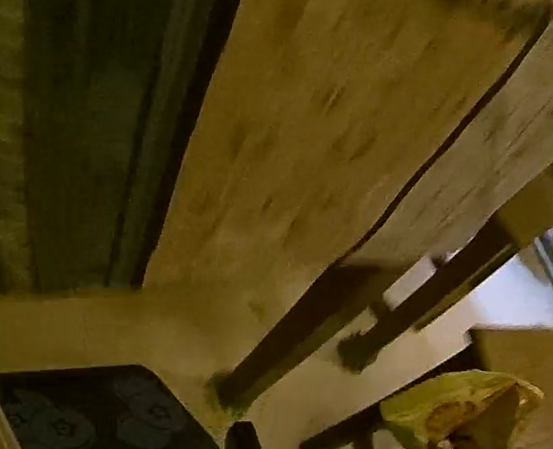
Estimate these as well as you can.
(1) What's the 3D distance the spot at 395,90 to the spot at 90,351? Use mm.
Solution: The distance is about 672mm.
(2) Depth of the spot at 90,351 from the viewer? Use mm.
Solution: 711mm from the camera.
(3) What margin of depth does the spot at 543,389 have over the spot at 410,255? Use mm.
Solution: Around 77mm, I think.
(4) Work out how far the spot at 437,411 is from the camera's viewpoint. Use mm.
Solution: Roughly 154mm.
(5) Depth to the spot at 462,146, please. Use mm.
Solution: 244mm from the camera.
(6) How big is the depth gap between the spot at 454,309 and the spot at 395,90? Use mm.
Solution: The spot at 454,309 sits 922mm further back.
(7) Tell me how far it is between the spot at 437,411 and the spot at 462,146. Use mm.
Solution: The distance is about 145mm.
